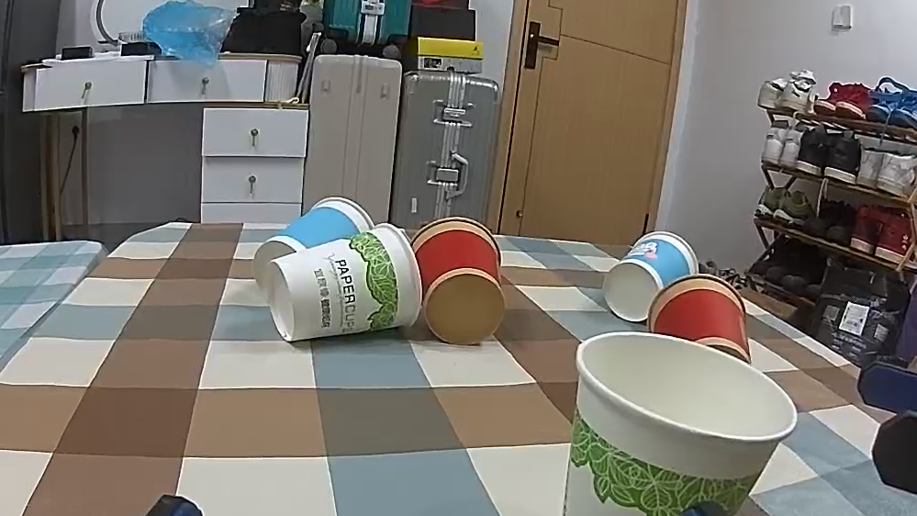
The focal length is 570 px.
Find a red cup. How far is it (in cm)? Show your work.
Location: (460, 306)
Endpoints: (424, 287), (498, 274)
Span in pixels = √((498 - 424)² + (287 - 274)²) = 75 px
True span ≈ 5.7 cm
Depth = focal length × true span / span in pixels = 570 × 5.7 / 75 = 43.3 cm
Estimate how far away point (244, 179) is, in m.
1.868
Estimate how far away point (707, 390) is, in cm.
21.2
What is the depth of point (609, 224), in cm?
348.5
